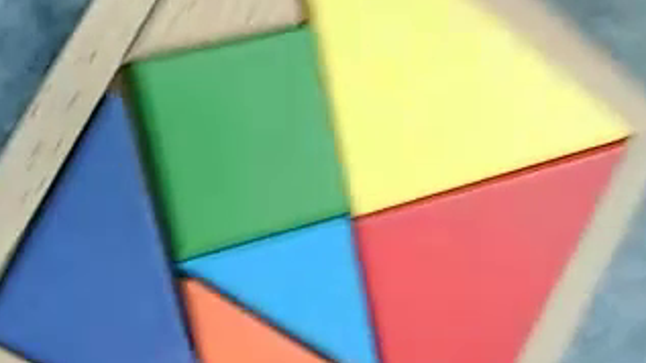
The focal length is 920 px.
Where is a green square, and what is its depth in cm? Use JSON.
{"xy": [241, 149], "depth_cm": 16.6}
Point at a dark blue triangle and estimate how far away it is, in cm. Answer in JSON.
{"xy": [86, 304], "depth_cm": 15.9}
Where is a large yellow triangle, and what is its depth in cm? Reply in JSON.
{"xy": [445, 98], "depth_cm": 18.0}
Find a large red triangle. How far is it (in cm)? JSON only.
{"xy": [461, 264], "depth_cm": 18.4}
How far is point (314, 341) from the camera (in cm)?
17.4
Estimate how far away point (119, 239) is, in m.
0.160
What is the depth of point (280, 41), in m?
0.167
